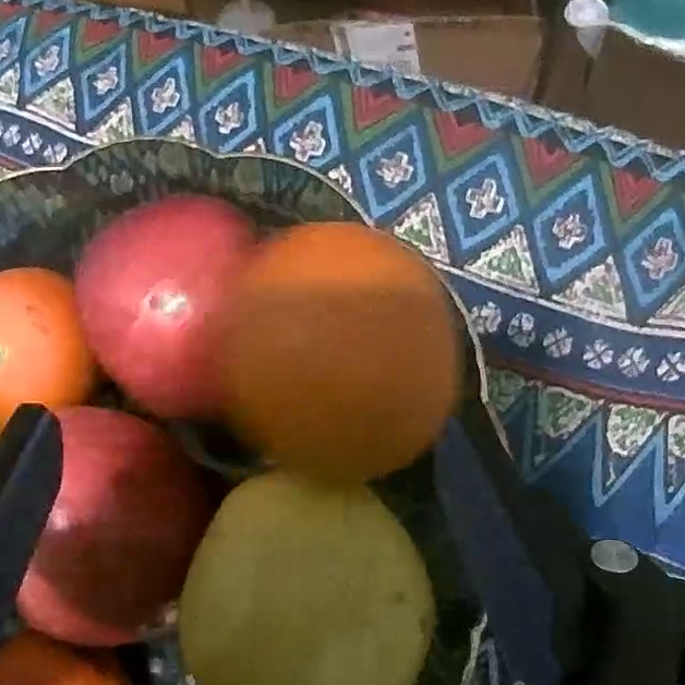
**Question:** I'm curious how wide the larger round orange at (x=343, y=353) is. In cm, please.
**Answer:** About 5.2 cm across.

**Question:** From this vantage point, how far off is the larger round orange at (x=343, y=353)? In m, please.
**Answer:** I'd say 0.137 m.

